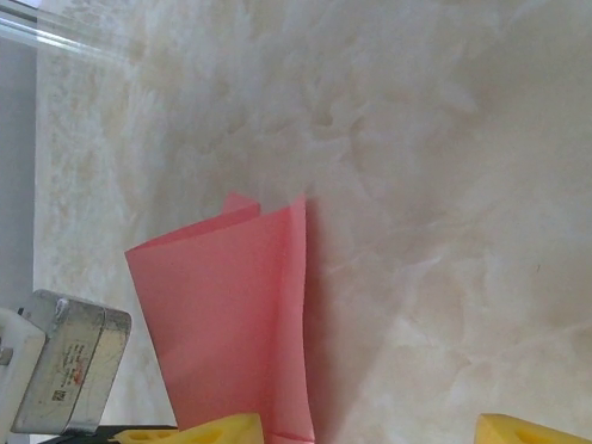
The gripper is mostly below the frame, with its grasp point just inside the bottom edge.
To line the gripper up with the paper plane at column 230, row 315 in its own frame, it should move 61 millimetres to the left and 42 millimetres down.
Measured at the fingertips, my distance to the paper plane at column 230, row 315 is 134 millimetres.
